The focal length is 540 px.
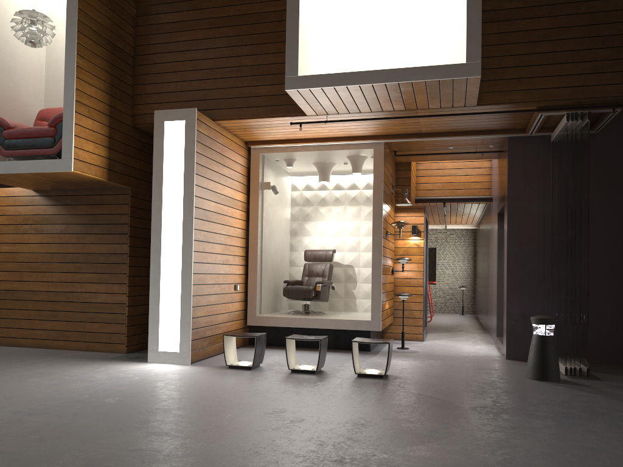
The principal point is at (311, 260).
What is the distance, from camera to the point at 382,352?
25.5 ft

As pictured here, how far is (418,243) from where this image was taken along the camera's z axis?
362 inches

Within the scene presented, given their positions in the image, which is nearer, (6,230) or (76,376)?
(76,376)

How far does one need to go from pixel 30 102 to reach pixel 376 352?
5961 millimetres

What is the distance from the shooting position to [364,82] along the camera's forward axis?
5.54 m

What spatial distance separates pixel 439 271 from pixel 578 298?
421 inches

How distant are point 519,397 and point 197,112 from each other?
4760 millimetres

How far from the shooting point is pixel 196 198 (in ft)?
21.4

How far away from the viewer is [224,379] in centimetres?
559

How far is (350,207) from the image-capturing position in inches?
373

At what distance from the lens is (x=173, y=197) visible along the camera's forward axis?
6.53m

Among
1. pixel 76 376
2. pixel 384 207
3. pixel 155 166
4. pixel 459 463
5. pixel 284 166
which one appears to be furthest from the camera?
pixel 284 166

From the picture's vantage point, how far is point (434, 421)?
409 cm

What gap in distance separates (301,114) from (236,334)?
280 centimetres

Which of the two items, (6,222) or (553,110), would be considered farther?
(6,222)

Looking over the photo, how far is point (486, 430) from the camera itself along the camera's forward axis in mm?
3878

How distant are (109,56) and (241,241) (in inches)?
117

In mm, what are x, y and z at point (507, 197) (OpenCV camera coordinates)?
(2687, -859, 7403)

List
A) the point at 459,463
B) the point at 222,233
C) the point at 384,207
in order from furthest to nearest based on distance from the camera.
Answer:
the point at 384,207 > the point at 222,233 > the point at 459,463

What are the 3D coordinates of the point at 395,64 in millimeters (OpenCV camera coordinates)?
(1123, -2618, 7183)

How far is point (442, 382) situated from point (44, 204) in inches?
230

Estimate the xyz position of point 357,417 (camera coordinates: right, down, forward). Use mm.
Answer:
(356, 1218, 4178)

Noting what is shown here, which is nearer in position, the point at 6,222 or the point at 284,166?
the point at 6,222
